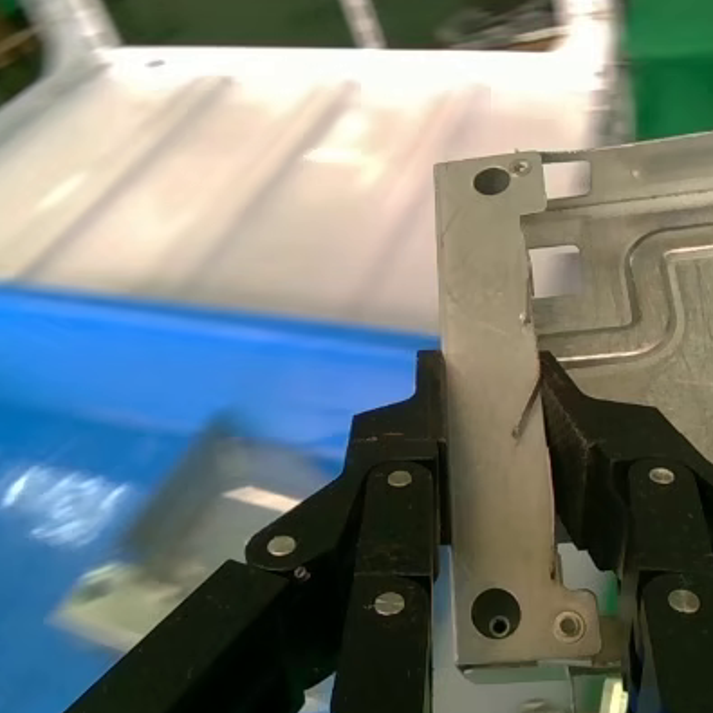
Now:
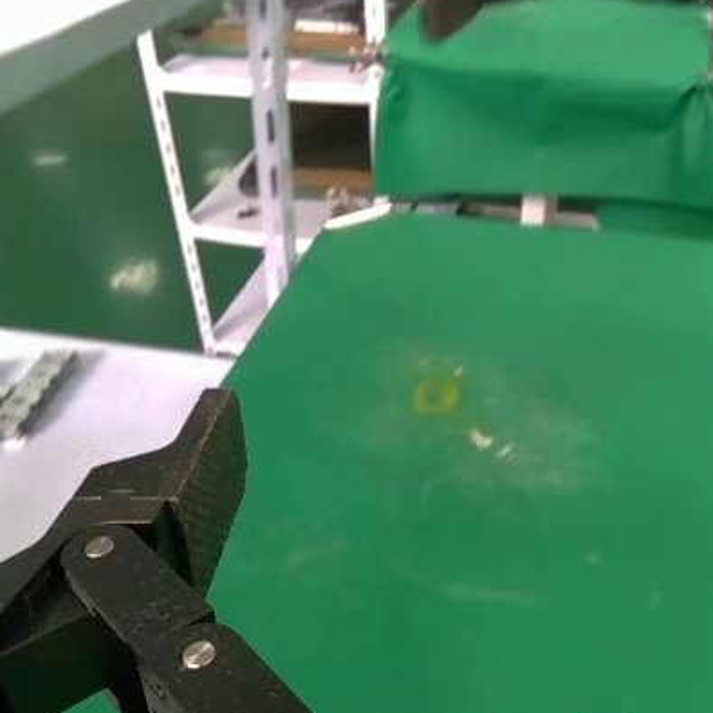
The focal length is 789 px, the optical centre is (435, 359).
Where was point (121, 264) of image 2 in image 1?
hidden
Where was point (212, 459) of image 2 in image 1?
on the gripper
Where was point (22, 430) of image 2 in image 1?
hidden
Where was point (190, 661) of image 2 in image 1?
on the gripper
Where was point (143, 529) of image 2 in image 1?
on the gripper
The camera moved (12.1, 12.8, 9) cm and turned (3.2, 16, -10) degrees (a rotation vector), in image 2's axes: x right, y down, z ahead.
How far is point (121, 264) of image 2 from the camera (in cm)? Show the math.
Same point in image 1: hidden, so can't triangulate
Estimated depth ≈ 240.6 cm
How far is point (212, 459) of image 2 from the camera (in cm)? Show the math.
Same point in image 1: it moves with the camera, so can't triangulate
Estimated depth ≈ 13.6 cm
